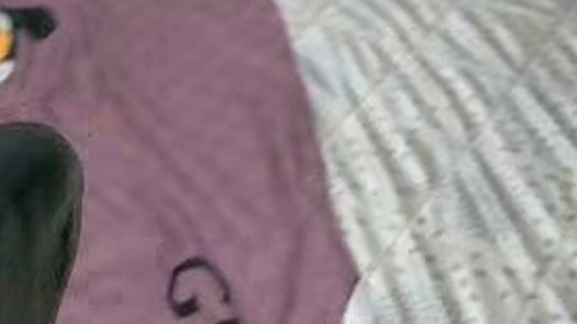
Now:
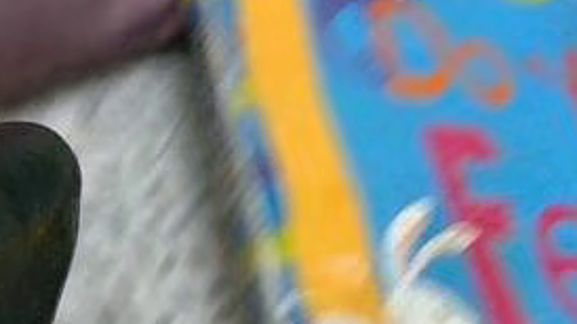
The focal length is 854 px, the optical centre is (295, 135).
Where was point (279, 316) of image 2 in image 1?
out of view
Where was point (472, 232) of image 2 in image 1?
out of view
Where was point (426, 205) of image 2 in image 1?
out of view
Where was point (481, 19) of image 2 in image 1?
out of view
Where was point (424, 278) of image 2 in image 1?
out of view
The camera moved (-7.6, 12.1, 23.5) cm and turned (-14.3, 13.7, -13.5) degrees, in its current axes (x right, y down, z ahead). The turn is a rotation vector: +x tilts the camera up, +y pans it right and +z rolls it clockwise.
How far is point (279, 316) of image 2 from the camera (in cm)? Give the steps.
In image 1: out of view, so can't triangulate
Estimated depth ≈ 13.1 cm
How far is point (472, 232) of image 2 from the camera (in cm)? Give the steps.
In image 1: out of view, so can't triangulate
Estimated depth ≈ 14.9 cm
